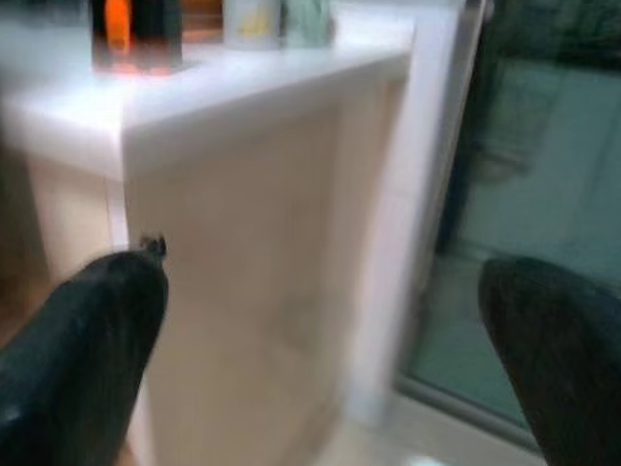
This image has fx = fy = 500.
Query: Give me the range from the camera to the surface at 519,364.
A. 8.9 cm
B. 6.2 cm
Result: A
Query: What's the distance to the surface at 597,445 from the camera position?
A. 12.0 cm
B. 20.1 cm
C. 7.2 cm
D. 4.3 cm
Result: C
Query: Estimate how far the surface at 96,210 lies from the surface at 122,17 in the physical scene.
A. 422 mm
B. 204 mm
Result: B
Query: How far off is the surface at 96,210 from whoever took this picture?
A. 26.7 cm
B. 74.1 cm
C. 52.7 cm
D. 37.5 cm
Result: D
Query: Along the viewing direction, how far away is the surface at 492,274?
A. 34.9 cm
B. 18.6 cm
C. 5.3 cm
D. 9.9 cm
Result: D
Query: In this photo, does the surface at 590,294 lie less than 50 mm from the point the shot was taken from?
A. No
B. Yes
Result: A
